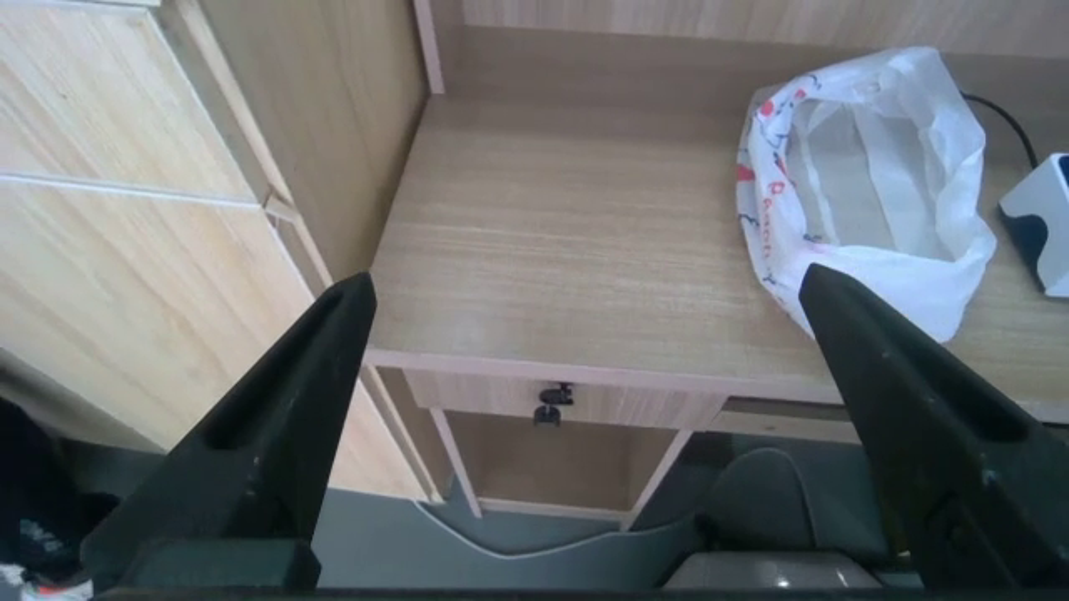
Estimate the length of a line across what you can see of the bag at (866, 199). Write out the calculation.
Actual size ≈ 22.5 cm
Edge pixels: (739, 212), (980, 189)
Size in the image = √((980 - 739)² + (212 - 189)²) = 242 px
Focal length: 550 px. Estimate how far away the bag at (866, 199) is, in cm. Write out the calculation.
Depth = focal length · actual size / size in the image = 550 · 22.5 / 242 = 51.1 cm
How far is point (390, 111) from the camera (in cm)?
53.3
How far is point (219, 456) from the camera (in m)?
0.079
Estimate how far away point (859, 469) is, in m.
1.113
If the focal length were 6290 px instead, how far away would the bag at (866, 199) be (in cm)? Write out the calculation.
Depth = focal length · actual size / size in the image = 6290 · 22.5 / 242 = 584.8 cm
